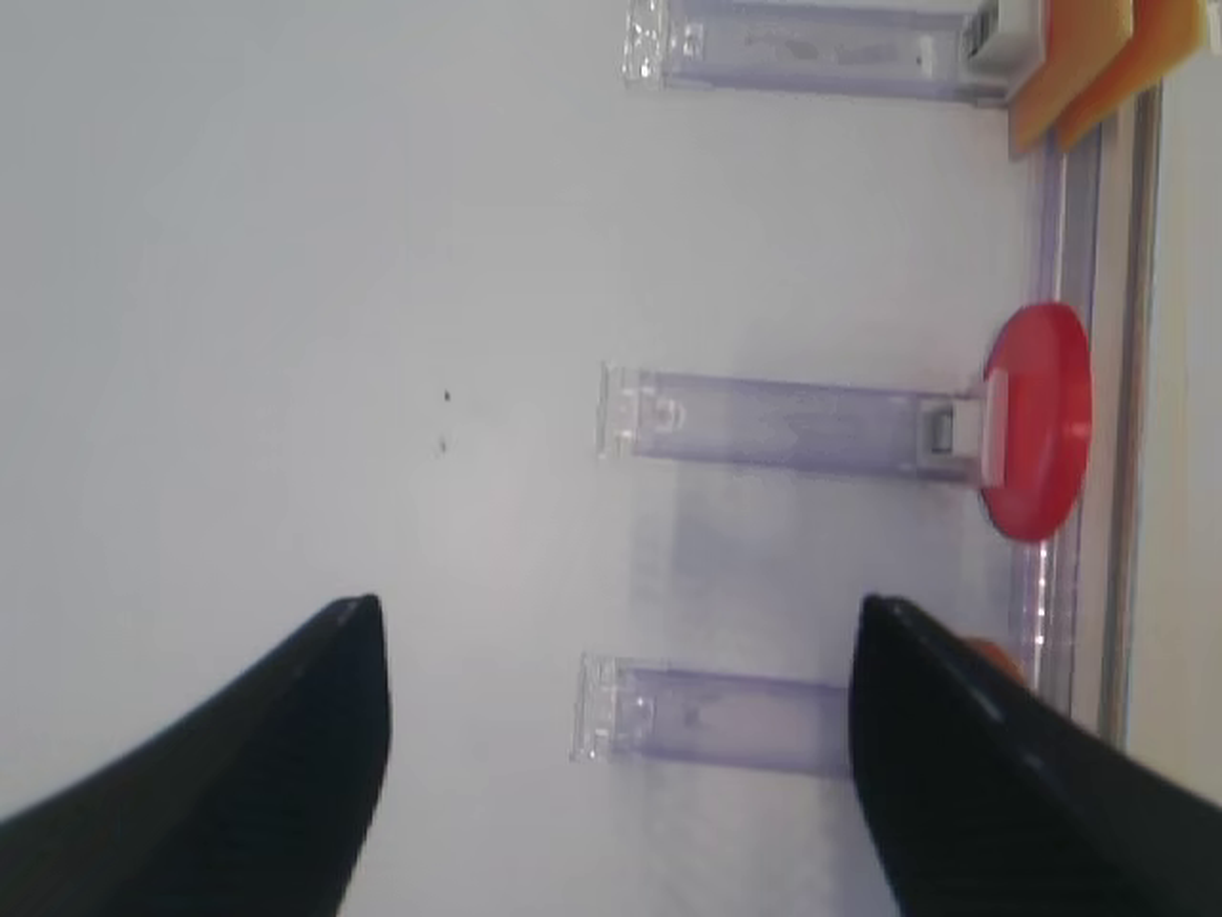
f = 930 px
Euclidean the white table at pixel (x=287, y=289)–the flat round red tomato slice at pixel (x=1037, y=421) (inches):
11
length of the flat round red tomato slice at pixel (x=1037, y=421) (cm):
8
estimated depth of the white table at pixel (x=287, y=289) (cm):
38
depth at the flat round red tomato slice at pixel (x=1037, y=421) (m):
0.30
